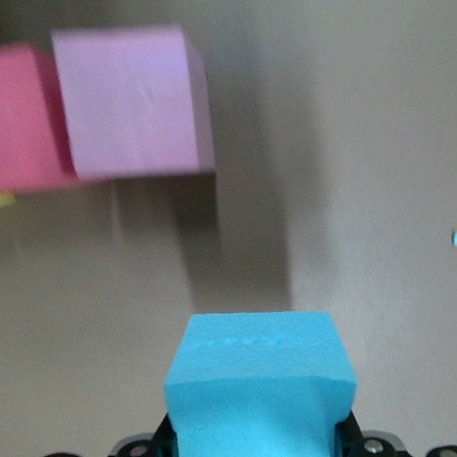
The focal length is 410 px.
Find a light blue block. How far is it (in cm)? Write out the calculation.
Pixel: (260, 386)
Opposite edges: (168, 411), (348, 411)
Apparent size = 348 − 168 = 180 px
True size ≈ 5.5 cm
Depth = focal length × true size ÷ apparent size = 410 × 5.5 ÷ 180 = 12.5 cm
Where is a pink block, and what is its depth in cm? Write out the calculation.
Pixel: (6, 133)
Opposite edges: (9, 46), (12, 191)
Apparent size = √((12 − 9)² + (191 − 46)²) = 145 px
True size ≈ 6.4 cm
Depth = focal length × true size ÷ apparent size = 410 × 6.4 ÷ 145 = 18.1 cm
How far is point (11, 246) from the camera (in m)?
0.262
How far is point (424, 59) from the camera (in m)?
0.242
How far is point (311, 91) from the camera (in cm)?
24.6
